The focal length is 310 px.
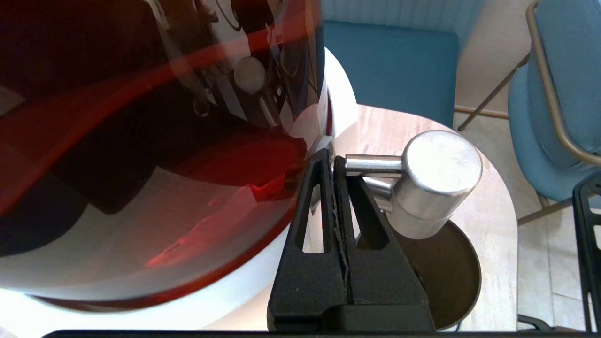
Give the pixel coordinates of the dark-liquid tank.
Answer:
(140, 141)

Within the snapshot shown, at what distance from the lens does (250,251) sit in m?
0.12

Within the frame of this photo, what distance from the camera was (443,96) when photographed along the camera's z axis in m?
0.88

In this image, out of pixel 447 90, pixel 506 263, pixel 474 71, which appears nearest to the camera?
pixel 506 263

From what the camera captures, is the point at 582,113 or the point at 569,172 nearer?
the point at 582,113

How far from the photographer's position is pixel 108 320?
0.11m

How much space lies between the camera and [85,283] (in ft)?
0.33

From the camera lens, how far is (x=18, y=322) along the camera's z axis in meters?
0.12

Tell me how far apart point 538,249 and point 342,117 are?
1182 mm

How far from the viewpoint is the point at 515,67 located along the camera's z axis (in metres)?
1.01

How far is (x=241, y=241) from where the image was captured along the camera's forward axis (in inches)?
4.51

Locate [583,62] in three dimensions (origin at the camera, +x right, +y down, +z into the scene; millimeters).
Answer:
(520, -202, 559)

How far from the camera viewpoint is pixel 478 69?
3.653 feet

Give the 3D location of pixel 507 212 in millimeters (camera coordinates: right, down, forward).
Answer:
(246, 48, 361)

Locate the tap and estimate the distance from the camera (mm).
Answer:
(434,183), 98 mm

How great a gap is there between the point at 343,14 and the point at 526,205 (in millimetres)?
943

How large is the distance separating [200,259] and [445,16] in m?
1.14

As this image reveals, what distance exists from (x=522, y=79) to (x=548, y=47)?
235 millimetres

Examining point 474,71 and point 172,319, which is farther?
point 474,71
